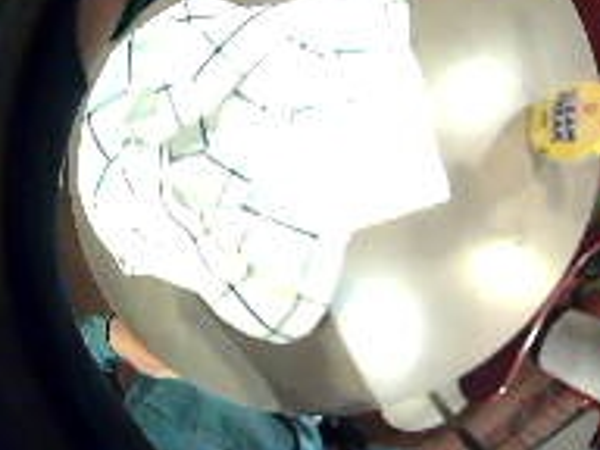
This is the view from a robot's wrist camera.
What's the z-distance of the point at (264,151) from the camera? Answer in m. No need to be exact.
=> 0.25 m
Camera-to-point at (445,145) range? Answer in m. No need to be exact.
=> 0.24 m
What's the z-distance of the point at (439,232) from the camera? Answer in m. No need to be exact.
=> 0.26 m
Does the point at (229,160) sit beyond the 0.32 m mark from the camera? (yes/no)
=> No
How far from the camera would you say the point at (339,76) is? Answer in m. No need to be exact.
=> 0.23 m
